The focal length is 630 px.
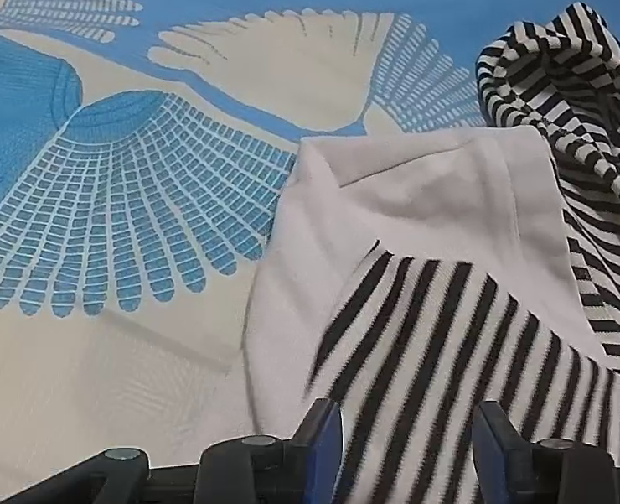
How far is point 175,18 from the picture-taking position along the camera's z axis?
38.5cm

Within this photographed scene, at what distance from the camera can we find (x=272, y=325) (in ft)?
0.92

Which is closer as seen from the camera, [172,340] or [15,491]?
[15,491]

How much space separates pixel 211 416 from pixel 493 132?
21.2cm

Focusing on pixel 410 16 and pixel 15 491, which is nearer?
pixel 15 491

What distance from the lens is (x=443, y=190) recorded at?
0.33 meters

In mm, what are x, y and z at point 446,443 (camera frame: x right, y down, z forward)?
(58, 84, 262)

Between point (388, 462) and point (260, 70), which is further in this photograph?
point (260, 70)

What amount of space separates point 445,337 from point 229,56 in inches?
8.41

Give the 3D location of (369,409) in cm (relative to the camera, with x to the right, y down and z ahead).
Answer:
(2.5, 6.8, 26.5)

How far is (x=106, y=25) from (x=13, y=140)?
10.7 centimetres

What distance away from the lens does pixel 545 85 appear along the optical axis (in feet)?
1.34

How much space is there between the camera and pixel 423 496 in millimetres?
246

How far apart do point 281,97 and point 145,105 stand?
81 millimetres

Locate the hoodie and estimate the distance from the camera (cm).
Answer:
(426, 240), 32.4 cm

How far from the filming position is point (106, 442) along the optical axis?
0.24 m

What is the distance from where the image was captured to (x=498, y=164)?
1.072 feet

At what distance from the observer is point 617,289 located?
0.34 metres

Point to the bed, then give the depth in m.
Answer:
(49, 340), 0.255 m
